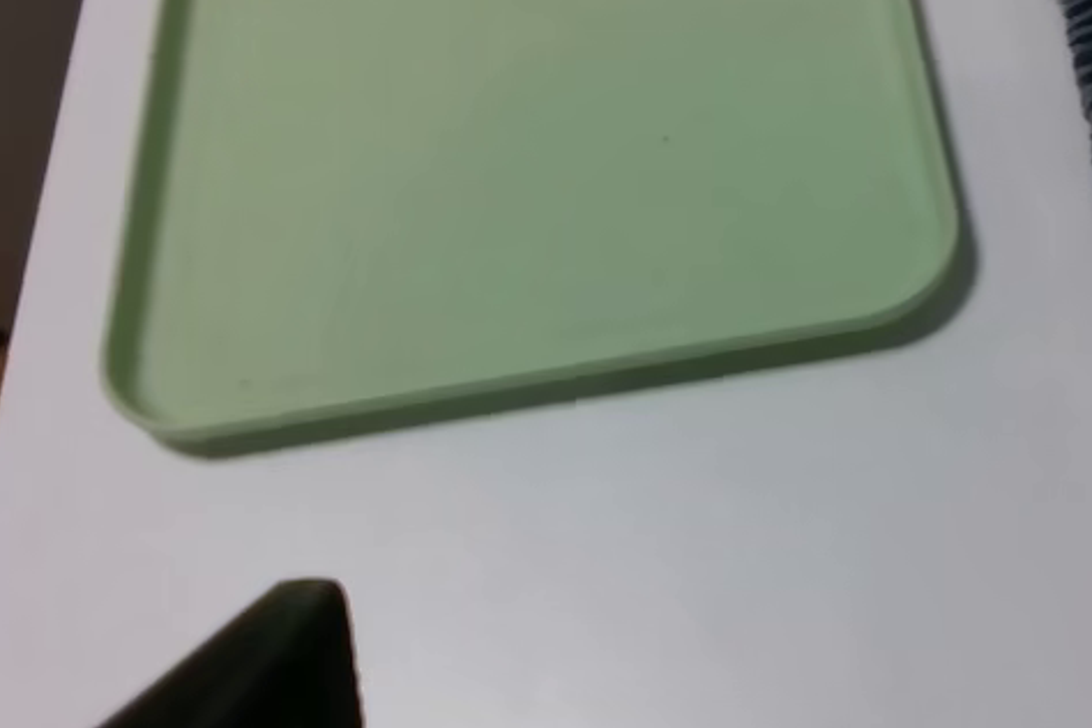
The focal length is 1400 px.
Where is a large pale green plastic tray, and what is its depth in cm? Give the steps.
Pixel: (542, 97)
Edge pixels: (148, 108), (934, 108)
Span in the image = 934 - 148 = 786 px
Physical span ~ 26.4 cm
Distance from the camera = focal length * physical span / span in the image = 1400 * 26.4 / 786 = 47.0 cm
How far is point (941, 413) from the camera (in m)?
0.387
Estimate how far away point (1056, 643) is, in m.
0.350
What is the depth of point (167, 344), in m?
0.432
